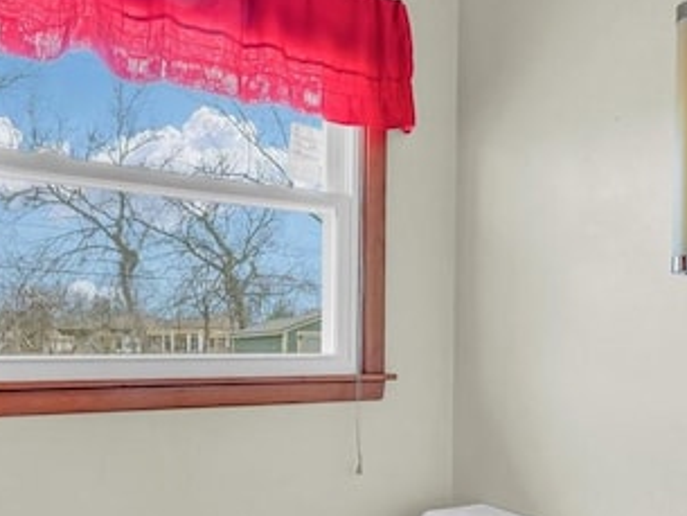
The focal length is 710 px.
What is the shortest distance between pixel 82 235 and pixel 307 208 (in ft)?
1.88

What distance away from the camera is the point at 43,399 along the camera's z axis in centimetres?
146

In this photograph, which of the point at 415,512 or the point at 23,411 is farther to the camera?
the point at 415,512

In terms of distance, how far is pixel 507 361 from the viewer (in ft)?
6.05

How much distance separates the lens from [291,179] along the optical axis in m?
1.89

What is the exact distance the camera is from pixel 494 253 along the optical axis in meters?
1.92

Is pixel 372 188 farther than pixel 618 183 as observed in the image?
Yes

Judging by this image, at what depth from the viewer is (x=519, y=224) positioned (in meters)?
1.85

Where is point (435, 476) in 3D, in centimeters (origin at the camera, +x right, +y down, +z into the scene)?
(26, 63, 199)

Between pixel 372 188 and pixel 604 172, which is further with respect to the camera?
pixel 372 188

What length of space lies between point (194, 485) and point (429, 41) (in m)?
1.36

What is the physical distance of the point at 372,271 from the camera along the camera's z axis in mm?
1912

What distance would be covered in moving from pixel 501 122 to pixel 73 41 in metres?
1.07

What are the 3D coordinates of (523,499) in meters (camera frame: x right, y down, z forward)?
(0.45, 0.61, 1.76)

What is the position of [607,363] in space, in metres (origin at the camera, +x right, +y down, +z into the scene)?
(0.58, 0.24, 1.58)

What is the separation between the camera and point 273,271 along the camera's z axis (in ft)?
6.08

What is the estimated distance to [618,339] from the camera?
1.56m

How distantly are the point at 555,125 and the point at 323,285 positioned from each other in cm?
70

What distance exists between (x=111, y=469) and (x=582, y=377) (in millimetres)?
1088

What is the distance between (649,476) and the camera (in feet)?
4.80

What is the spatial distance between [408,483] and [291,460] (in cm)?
38
